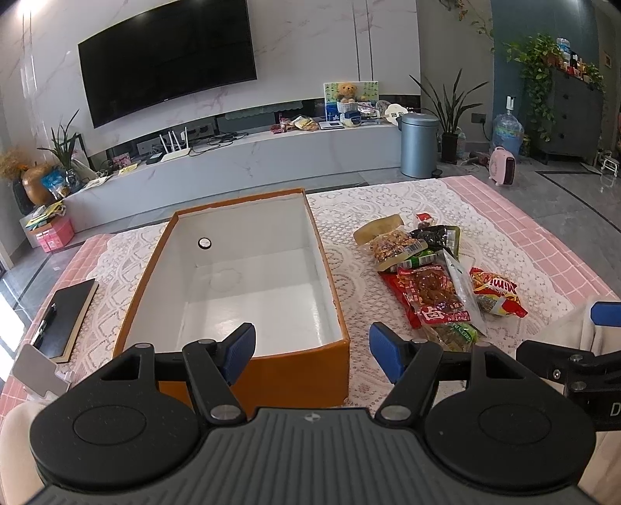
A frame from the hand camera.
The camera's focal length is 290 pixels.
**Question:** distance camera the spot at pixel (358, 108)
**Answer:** The depth is 170 centimeters.

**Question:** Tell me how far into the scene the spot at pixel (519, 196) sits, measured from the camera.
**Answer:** Estimated at 142 centimeters.

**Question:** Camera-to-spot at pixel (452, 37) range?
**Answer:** It's about 149 centimeters away.

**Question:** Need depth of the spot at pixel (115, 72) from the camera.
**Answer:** About 123 centimeters from the camera.

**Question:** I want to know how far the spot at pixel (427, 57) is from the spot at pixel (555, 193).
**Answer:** I'd say 134 centimeters.

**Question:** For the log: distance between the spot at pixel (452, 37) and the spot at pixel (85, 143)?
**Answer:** My estimate is 285 centimeters.

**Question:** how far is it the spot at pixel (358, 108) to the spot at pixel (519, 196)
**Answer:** Best guess: 118 centimeters.

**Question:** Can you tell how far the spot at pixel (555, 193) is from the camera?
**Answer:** I'd estimate 145 centimeters.

